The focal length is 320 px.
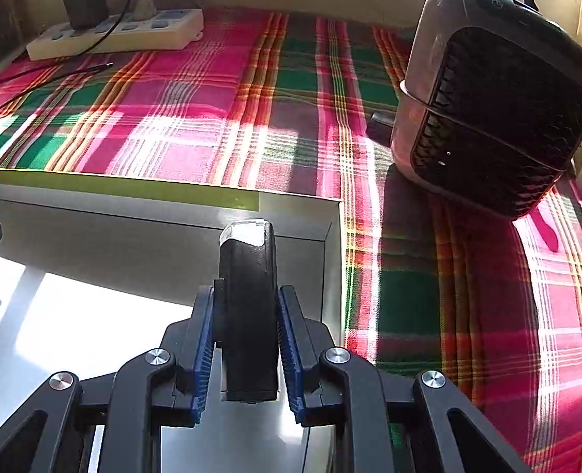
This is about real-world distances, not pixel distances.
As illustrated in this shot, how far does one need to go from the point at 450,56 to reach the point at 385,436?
156 mm

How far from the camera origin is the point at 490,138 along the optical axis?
5.65 inches

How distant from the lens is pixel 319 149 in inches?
8.38

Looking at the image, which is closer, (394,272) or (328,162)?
(394,272)

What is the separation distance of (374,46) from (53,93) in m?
0.370

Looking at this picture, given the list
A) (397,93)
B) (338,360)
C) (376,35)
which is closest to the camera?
(338,360)

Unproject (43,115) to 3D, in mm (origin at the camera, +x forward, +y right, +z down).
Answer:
(217, -231, -114)

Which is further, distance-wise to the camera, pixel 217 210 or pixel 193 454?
pixel 217 210

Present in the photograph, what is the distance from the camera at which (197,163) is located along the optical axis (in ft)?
0.640

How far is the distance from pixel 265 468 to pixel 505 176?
196 millimetres

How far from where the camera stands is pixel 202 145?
20.5 cm

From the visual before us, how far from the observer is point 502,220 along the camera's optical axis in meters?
0.198

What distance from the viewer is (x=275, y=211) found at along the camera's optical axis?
152 mm

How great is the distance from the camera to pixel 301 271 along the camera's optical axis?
0.160 meters

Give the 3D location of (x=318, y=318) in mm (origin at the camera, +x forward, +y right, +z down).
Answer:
(149, 14, 39)

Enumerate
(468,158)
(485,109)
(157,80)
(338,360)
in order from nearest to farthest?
(338,360) → (485,109) → (468,158) → (157,80)

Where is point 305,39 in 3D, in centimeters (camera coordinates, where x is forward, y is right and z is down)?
(31.6, 2.4, -22.5)

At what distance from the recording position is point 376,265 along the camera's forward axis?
17.0 cm

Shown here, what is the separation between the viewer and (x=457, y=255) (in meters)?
0.178

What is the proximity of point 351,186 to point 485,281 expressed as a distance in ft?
0.349

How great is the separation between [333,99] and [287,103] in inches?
1.65

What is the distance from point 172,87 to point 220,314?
21.9cm

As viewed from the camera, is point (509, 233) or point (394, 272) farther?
point (509, 233)
